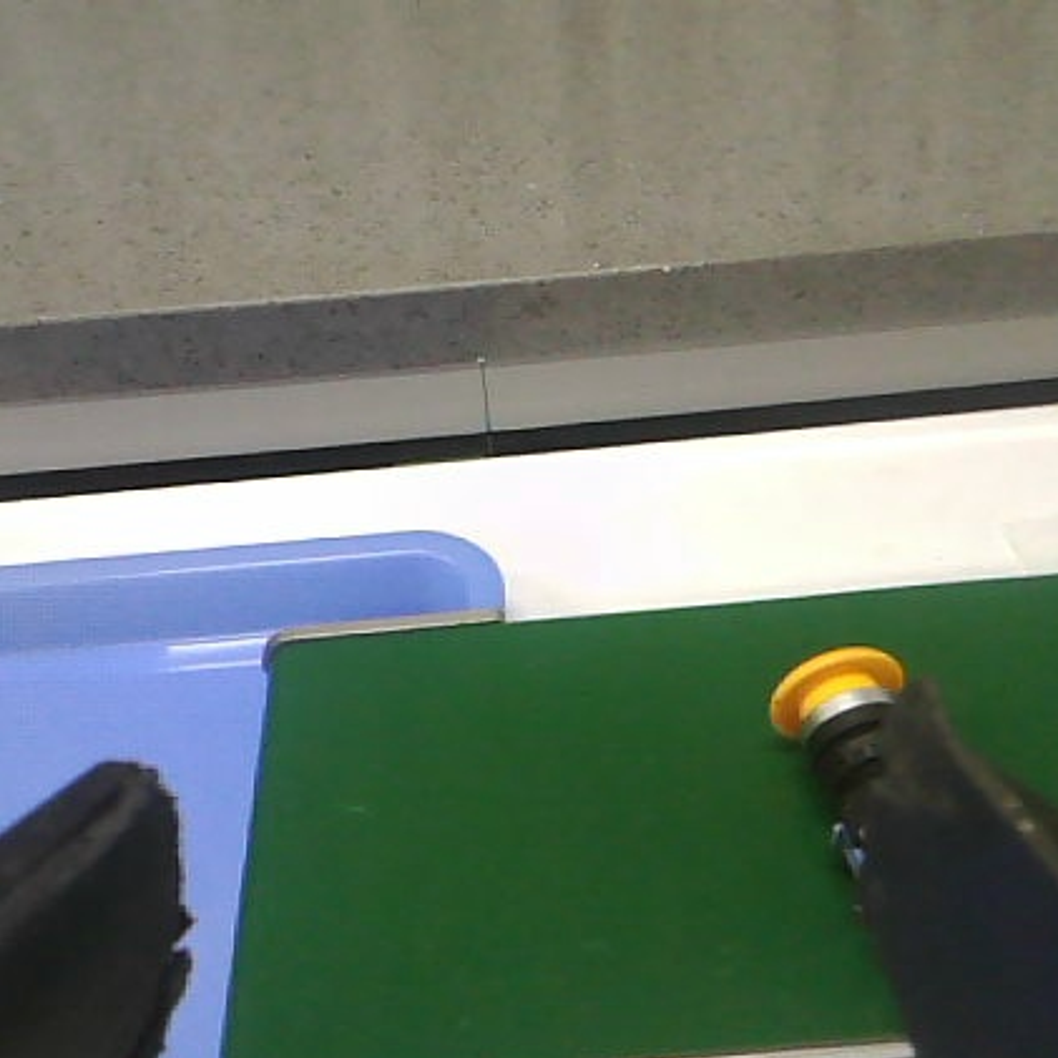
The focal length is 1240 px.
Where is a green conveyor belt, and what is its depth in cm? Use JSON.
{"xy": [539, 853], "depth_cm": 33.8}
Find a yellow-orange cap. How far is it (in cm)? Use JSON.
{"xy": [853, 667], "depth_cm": 34.5}
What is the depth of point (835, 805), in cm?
33.8
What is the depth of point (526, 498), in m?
0.553
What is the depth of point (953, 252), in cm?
51.2
